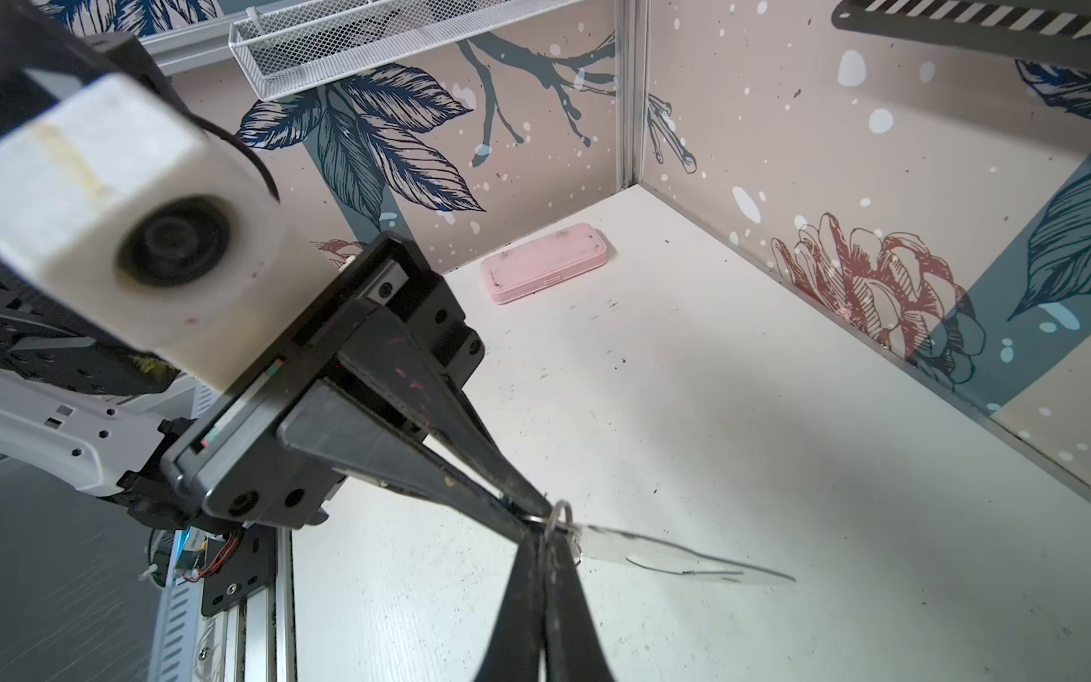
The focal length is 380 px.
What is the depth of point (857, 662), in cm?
30.7
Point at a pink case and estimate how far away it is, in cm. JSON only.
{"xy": [562, 254], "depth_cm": 63.0}
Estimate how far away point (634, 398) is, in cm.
48.1
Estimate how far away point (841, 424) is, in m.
0.42
